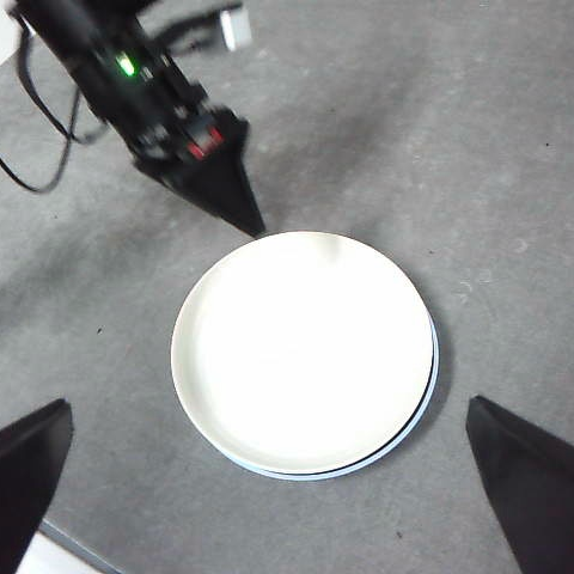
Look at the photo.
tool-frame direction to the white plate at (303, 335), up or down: down
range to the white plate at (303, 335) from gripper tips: 33 centimetres
